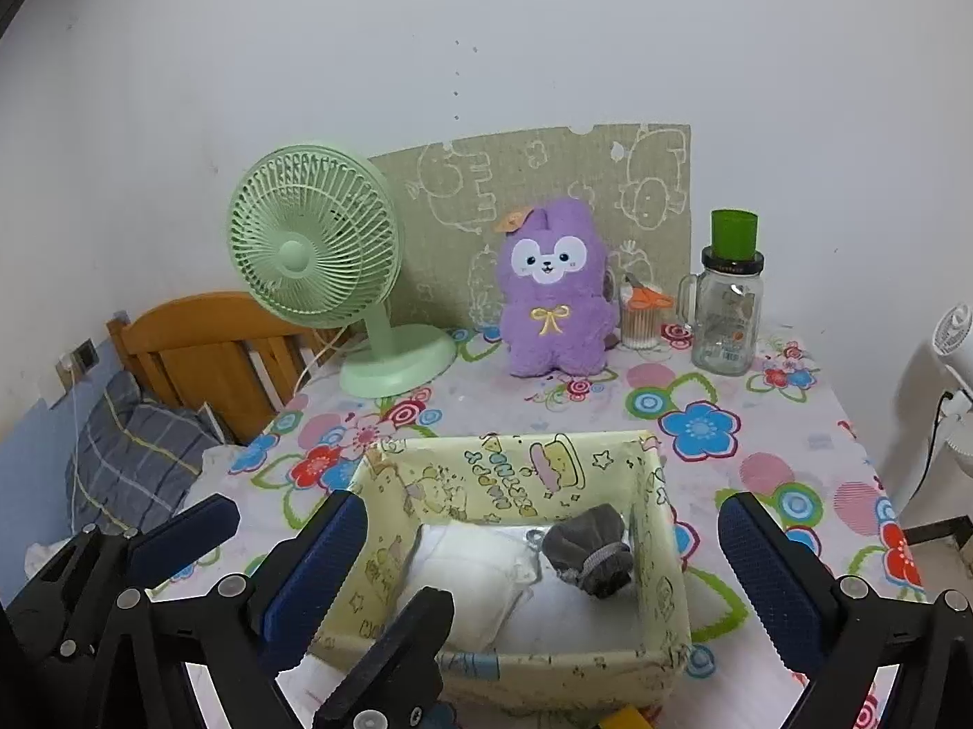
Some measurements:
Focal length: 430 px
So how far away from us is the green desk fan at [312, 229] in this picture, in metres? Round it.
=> It's about 0.36 m away.
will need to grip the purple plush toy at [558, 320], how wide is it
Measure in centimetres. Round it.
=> Close to 12 cm.
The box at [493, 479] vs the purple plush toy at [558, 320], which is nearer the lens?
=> It's the box.
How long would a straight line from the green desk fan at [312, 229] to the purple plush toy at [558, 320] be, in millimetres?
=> My estimate is 286 mm.
